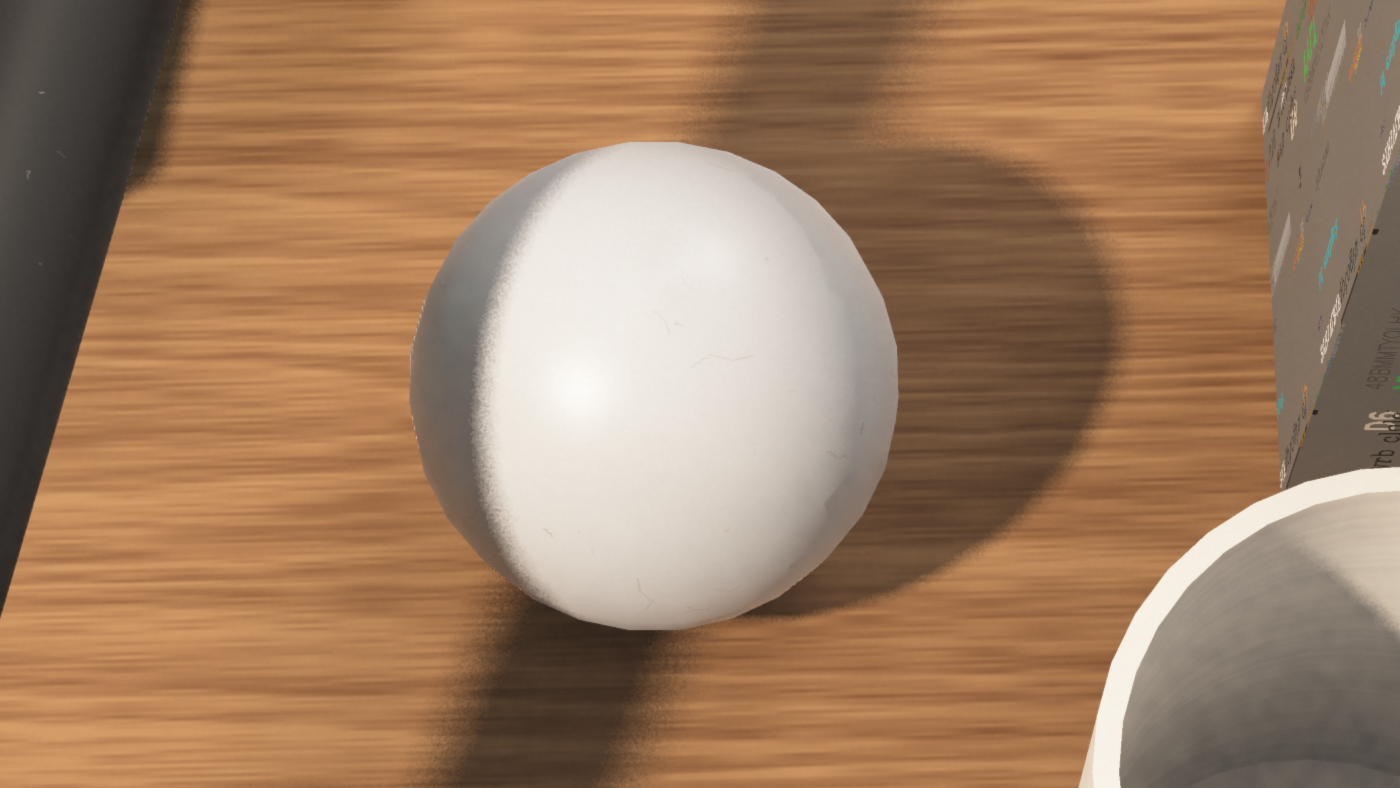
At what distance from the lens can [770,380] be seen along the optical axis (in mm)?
564

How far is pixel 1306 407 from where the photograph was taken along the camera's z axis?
597 millimetres

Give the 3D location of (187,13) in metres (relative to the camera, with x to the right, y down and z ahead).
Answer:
(-0.077, -0.057, 0.654)

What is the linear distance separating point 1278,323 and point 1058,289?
3.3 centimetres

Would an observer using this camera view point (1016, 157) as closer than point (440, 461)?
No

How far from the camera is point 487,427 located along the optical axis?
569 millimetres

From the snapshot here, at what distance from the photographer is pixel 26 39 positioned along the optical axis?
50.0cm

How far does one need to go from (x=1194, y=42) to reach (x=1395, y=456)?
8.1cm

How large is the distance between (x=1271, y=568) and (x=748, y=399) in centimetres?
7.5

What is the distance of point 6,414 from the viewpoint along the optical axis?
1.618ft

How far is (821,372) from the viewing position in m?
0.569

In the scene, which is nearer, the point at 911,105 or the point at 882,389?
the point at 882,389

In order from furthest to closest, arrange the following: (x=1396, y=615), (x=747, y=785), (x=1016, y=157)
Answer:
1. (x=1016, y=157)
2. (x=747, y=785)
3. (x=1396, y=615)

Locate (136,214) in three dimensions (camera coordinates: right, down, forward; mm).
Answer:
(-83, -26, 641)

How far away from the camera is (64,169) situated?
0.498 meters

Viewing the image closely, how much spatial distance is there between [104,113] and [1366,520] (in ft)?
0.515

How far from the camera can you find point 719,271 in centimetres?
56.5
